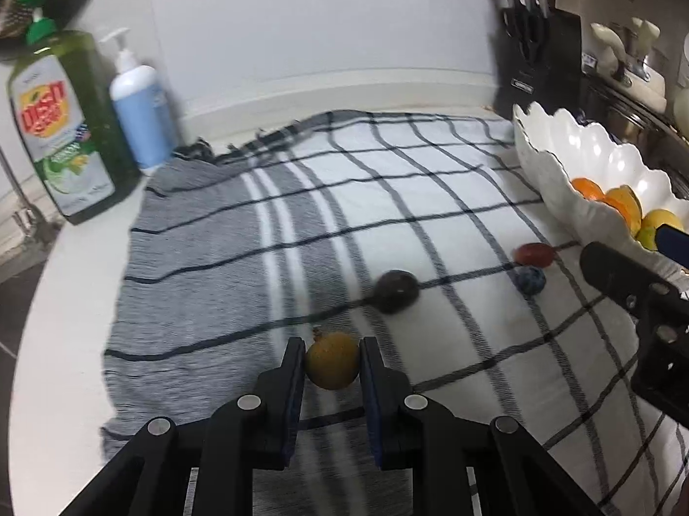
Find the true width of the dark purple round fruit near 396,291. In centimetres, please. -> The width across the dark purple round fruit near 396,291 works out to 2.4 centimetres.
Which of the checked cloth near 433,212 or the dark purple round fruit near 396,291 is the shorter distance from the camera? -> In the comparison between the checked cloth near 433,212 and the dark purple round fruit near 396,291, the closer to the camera is the dark purple round fruit.
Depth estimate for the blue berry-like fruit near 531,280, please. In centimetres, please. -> The distance between the lens and the blue berry-like fruit near 531,280 is 17.2 centimetres.
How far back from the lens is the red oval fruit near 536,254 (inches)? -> The distance from the camera to the red oval fruit near 536,254 is 7.2 inches.
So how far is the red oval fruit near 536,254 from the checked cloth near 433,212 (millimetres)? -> The estimated distance from the checked cloth near 433,212 to the red oval fruit near 536,254 is 91 millimetres.
